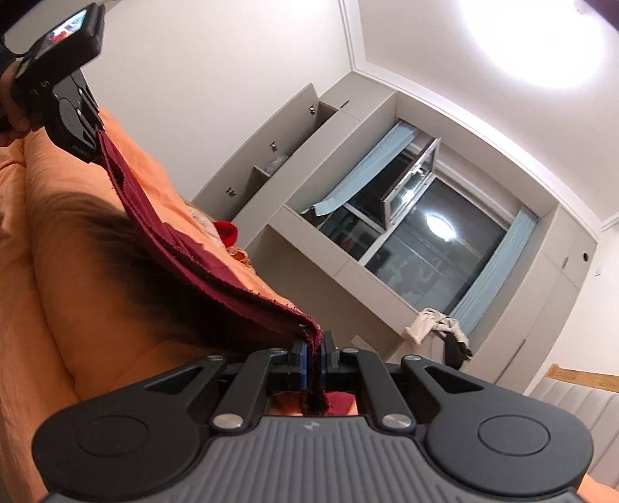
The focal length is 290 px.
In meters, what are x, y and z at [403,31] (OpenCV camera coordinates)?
(0.786, -2.076, 1.749)

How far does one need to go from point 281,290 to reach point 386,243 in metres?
1.14

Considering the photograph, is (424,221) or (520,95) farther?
(424,221)

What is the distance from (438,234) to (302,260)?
1411 mm

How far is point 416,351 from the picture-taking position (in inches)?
70.02

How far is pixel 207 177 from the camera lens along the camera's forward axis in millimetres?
2121

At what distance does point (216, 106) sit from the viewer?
1.73 m

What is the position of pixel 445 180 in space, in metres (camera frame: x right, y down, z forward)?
(1.398, -0.960, 2.692)

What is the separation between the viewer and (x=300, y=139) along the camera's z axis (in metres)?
2.60

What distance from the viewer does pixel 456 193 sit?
2.73 metres

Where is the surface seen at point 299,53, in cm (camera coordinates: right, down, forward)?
(-11.3, -177.5, 184.4)

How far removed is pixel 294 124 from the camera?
7.876ft

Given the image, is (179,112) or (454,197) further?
(454,197)

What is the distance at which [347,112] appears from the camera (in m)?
2.31

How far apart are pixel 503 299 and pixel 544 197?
1061 mm

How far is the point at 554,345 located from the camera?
1.55 metres

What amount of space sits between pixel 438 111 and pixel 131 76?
244.4 cm

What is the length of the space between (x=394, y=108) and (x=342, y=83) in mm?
579

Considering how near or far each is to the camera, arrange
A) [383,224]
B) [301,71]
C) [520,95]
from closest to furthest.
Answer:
[520,95], [301,71], [383,224]

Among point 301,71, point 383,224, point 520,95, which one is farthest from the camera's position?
point 383,224

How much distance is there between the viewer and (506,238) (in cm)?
224.1

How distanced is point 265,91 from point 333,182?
1033 millimetres
